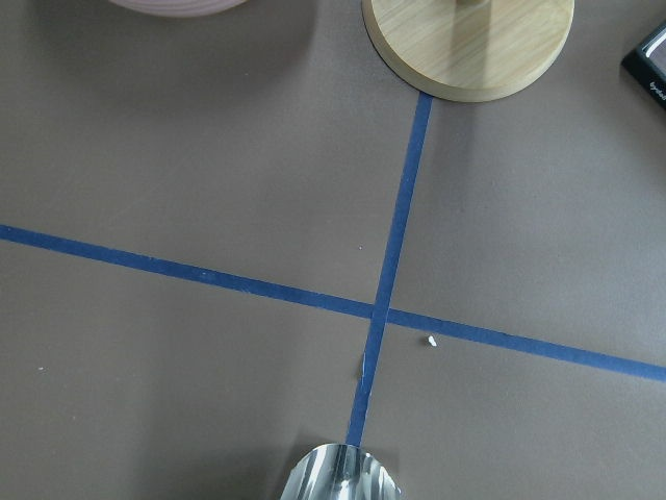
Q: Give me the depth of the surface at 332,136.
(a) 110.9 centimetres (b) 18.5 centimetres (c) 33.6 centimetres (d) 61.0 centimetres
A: (c) 33.6 centimetres
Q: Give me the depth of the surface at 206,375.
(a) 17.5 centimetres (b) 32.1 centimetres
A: (b) 32.1 centimetres
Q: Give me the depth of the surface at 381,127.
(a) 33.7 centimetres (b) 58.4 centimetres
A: (a) 33.7 centimetres
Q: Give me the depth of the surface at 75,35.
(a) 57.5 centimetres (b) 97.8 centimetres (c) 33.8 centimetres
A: (c) 33.8 centimetres
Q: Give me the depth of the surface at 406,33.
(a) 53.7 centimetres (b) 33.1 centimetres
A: (b) 33.1 centimetres
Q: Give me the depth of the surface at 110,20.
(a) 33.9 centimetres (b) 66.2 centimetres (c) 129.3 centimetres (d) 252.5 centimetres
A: (a) 33.9 centimetres
